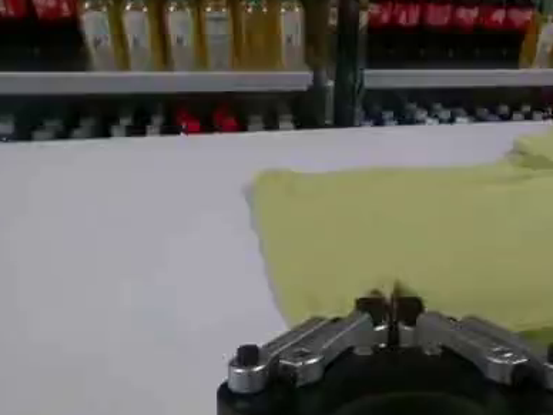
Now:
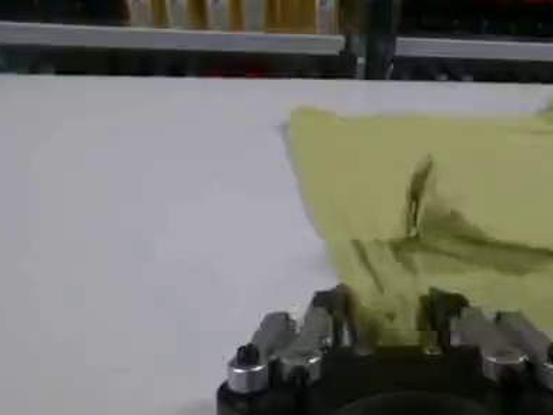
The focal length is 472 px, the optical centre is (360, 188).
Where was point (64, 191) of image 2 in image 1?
[15, 287]
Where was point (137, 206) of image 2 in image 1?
[95, 299]
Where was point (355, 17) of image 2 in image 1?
[323, 50]
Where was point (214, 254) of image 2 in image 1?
[177, 354]
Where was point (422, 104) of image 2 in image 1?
[391, 153]
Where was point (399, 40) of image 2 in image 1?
[367, 73]
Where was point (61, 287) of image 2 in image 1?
[9, 412]
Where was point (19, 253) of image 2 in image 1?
out of view
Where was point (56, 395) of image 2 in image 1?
out of view
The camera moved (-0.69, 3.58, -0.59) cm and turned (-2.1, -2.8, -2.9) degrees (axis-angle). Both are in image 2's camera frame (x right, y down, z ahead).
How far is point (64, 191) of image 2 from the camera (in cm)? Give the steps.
In image 1: (15, 287)
Lens distortion: small
Corrected for the turn = (15, 287) rotated by (2.1, 2.8, 2.9) degrees = (47, 250)
Shift in y = 250 − 191 = 59 px
Pixels from centre = 250 − 188 = 62 px
Depth = (focal length × move down − pixels from centre × move ahead) ÷ shift = (472 × 3.58 − 62 × (-0.59)) ÷ 59 = (1689.76 − (-36.58)) ÷ 59 = 1726.34 ÷ 59 = 29.3 cm
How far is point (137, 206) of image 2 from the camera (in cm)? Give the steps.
In image 1: (95, 299)
Lens distortion: small
Corrected for the turn = (95, 299) rotated by (2.1, 2.8, 2.9) degrees = (122, 266)
Shift in y = 266 − 206 = 60 px
Pixels from centre = 266 − 188 = 78 px
Depth = (focal length × move down − pixels from centre × move ahead) ÷ shift = (472 × 3.58 − 78 × (-0.59)) ÷ 60 = (1689.76 − (-46.02)) ÷ 60 = 1735.78 ÷ 60 = 28.9 cm
